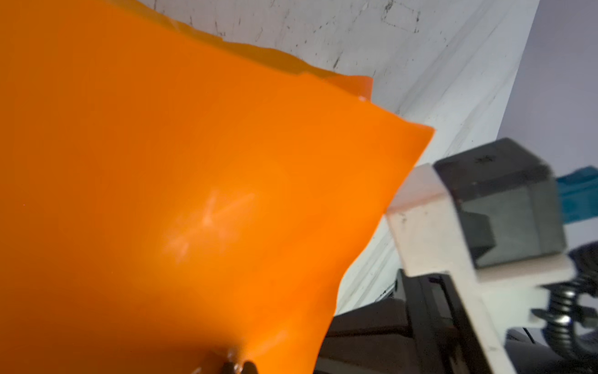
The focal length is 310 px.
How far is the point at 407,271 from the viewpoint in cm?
11.6

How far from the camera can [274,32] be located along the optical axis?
15.9 cm

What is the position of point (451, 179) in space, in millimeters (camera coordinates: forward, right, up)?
(109, 46, 2)

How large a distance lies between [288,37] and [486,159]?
0.107m

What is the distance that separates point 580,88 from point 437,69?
12.14 inches

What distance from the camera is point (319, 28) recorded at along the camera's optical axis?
183 mm

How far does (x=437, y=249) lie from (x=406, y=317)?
6.5cm

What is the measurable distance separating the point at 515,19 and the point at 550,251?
0.395 m

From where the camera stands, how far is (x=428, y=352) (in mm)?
144

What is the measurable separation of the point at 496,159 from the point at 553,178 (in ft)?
0.049

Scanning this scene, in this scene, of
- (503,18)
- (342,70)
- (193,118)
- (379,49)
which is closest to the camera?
(193,118)

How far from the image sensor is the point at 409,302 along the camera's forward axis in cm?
16.9

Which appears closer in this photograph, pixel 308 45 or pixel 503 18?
pixel 308 45

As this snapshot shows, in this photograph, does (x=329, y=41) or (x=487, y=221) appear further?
(x=329, y=41)

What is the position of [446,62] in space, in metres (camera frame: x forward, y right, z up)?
(0.316, 0.129, 0.104)

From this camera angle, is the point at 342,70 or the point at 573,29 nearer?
the point at 342,70

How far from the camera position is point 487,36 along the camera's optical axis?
0.366 m

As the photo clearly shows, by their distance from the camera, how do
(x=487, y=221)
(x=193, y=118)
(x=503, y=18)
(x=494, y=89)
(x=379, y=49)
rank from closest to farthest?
(x=193, y=118)
(x=487, y=221)
(x=379, y=49)
(x=503, y=18)
(x=494, y=89)

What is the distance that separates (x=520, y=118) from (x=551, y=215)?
1.702 feet

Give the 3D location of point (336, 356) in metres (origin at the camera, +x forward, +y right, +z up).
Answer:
(0.149, 0.017, -0.076)

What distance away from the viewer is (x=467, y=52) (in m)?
0.341

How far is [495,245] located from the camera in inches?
4.27

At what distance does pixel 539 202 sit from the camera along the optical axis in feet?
0.334
